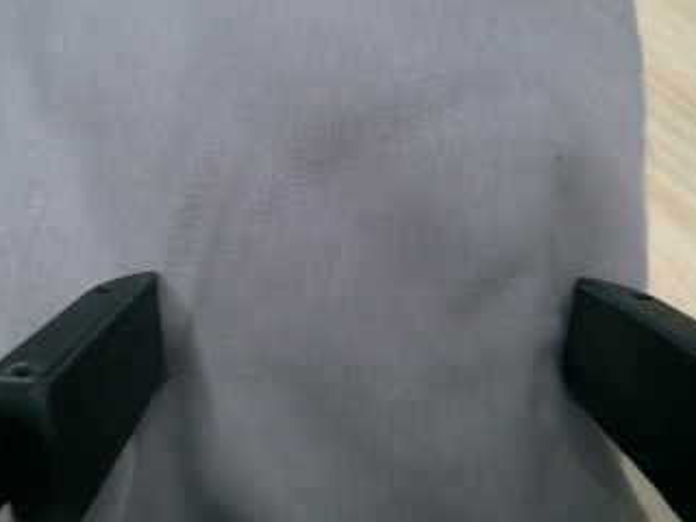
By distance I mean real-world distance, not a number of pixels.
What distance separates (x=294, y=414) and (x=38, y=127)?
9.0cm

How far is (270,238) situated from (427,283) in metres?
0.033

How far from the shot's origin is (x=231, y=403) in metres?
0.088

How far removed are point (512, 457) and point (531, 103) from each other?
0.246ft

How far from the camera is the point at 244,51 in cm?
11.7

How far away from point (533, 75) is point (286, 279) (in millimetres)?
76

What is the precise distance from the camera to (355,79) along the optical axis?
0.358ft

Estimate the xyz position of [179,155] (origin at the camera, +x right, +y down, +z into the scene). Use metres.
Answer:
(-0.037, -0.023, 0.101)

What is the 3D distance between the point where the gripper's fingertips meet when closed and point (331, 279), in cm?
1.8

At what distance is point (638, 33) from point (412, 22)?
6.8cm

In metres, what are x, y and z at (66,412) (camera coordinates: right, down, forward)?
(-0.036, 0.019, 0.058)

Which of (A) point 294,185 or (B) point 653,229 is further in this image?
(B) point 653,229

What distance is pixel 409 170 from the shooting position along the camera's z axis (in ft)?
0.336

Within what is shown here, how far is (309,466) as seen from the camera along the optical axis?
8.4 centimetres

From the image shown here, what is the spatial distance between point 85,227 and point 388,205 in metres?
0.064

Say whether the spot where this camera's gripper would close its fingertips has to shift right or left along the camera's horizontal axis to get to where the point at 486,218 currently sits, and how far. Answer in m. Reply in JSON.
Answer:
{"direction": "right", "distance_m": 0.027}

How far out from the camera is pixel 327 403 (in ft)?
0.286

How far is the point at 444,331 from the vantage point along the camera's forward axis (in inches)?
3.63

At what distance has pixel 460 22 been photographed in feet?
0.424

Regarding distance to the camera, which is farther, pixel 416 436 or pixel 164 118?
pixel 164 118

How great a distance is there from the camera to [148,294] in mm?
84

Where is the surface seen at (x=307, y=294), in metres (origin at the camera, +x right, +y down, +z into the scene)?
(-0.008, 0.007, 0.094)

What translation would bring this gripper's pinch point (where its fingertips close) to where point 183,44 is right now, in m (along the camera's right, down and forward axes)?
(-0.043, -0.062, 0.006)

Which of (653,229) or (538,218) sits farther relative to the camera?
(653,229)

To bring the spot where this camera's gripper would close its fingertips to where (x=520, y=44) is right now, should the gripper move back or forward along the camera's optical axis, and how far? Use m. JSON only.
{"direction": "forward", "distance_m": 0.020}
